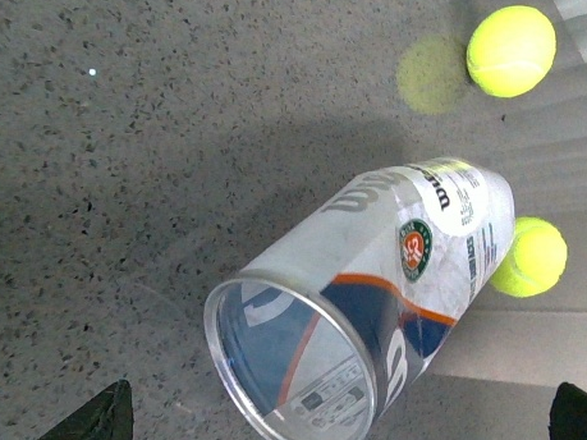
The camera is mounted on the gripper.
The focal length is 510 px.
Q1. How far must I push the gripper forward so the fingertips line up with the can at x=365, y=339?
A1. In the gripper's forward direction, the gap from the tips to the can at x=365, y=339 measures 59 mm.

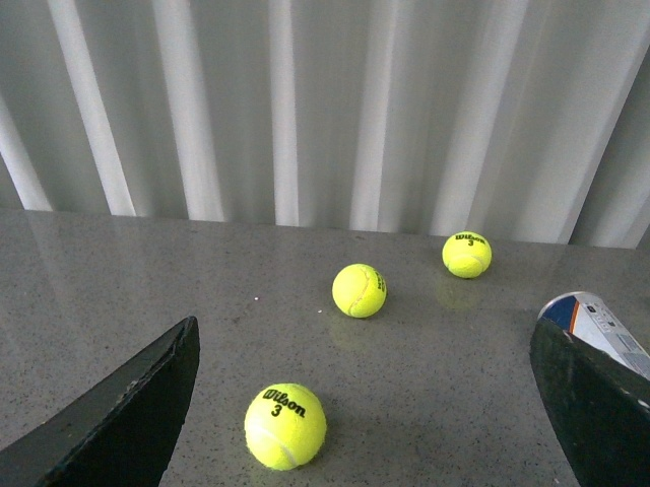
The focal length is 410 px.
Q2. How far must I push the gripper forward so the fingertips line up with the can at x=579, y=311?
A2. In the gripper's forward direction, the gap from the tips to the can at x=579, y=311 measures 224 mm.

